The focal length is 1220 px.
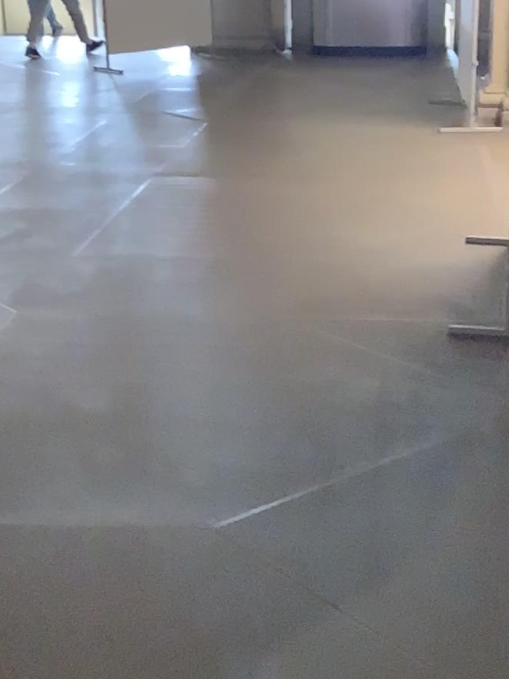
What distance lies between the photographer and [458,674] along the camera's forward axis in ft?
7.95

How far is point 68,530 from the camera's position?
302 centimetres

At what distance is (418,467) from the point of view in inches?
130

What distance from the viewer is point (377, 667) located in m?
2.45

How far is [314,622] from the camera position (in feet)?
8.58

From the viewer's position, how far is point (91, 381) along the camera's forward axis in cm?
393

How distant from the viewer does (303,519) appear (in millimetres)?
3044

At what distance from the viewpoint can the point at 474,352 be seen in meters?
4.06
